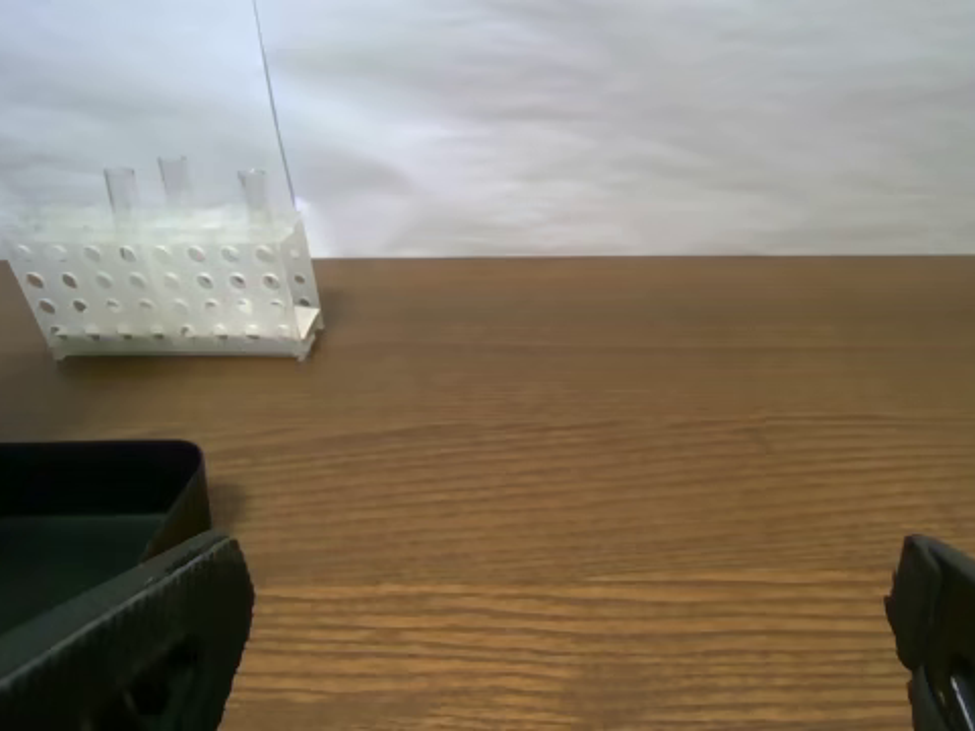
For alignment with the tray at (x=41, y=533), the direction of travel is left.
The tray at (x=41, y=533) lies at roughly 32.5 cm from the camera.
